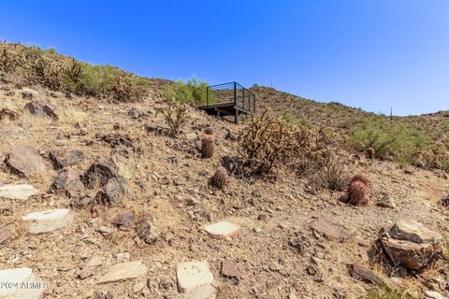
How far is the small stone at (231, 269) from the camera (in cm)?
284.6
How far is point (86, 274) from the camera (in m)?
2.545
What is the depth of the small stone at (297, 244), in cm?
344.9
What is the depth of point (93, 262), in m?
2.719
